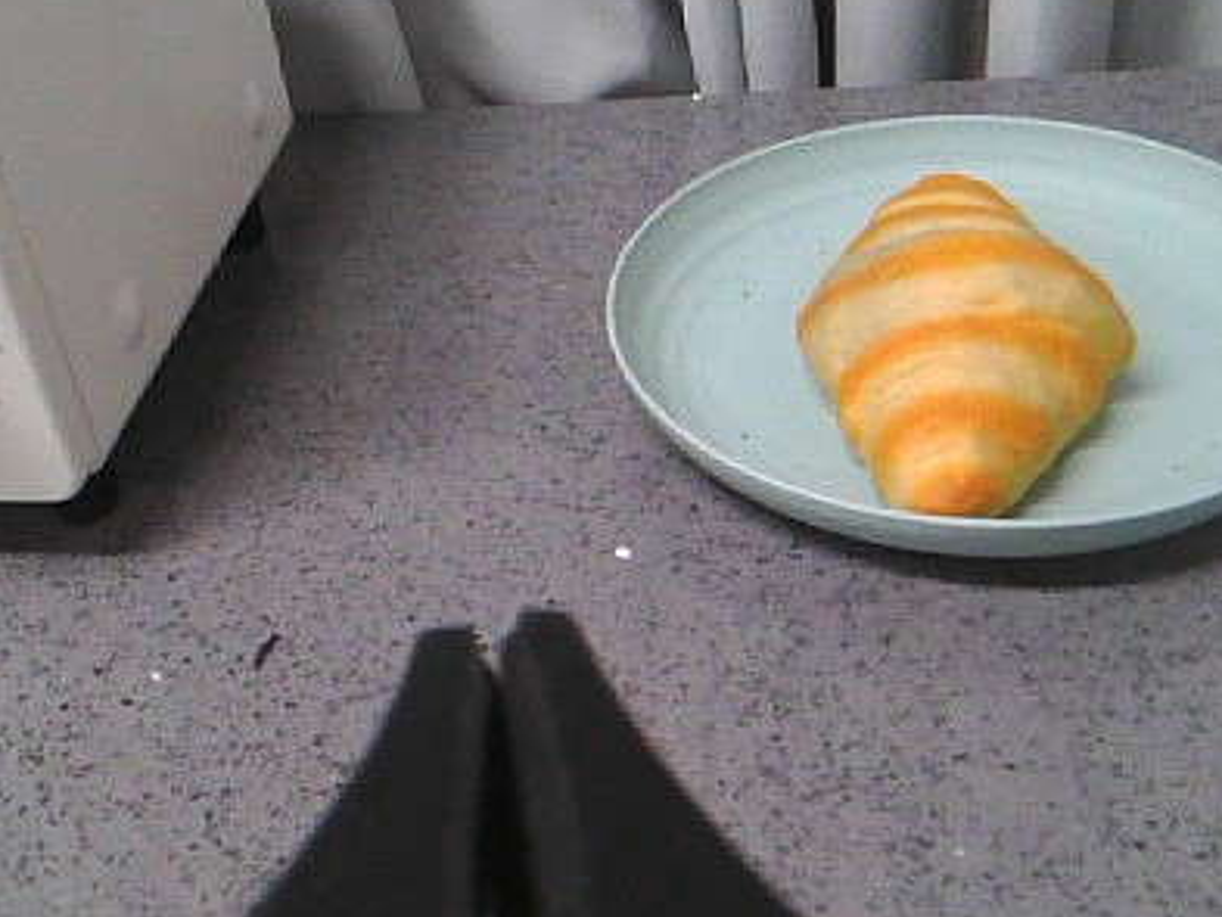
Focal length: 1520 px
* **width of the golden-brown striped bread (millimetres):** 80
